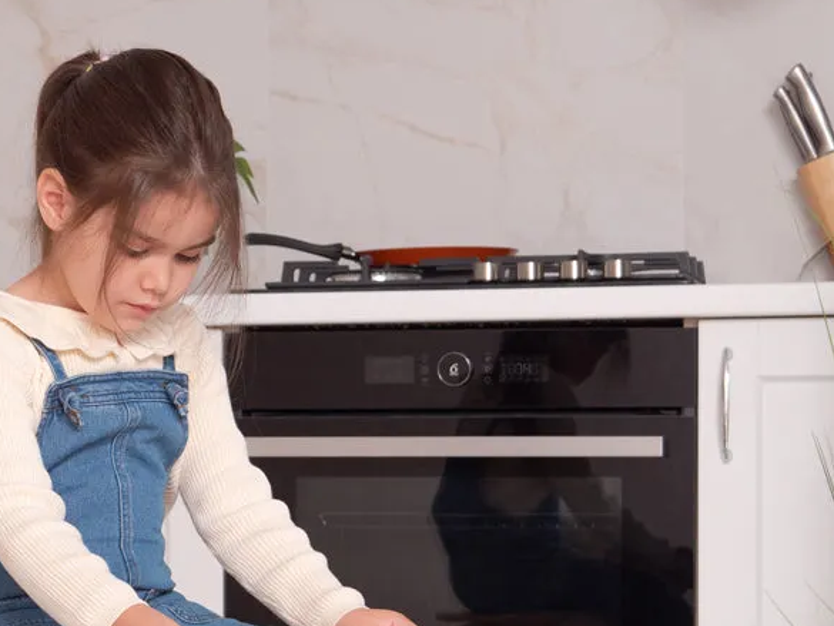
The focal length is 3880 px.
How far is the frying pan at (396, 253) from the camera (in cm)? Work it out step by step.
Edge pixels: (244, 239), (513, 255)
Real size ≈ 38.5 cm
Size in pixels = √((513 - 244)² + (255 - 239)²) = 269 px
Distance from the camera = focal length × real size / size in pixels = 3880 × 38.5 / 269 = 555.3 cm
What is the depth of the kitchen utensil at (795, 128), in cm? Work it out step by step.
Edge pixels: (777, 86), (813, 160)
Real size ≈ 12.2 cm
Size in pixels = √((813 - 777)² + (160 - 86)²) = 82 px
Distance from the camera = focal length × real size / size in pixels = 3880 × 12.2 / 82 = 577.3 cm
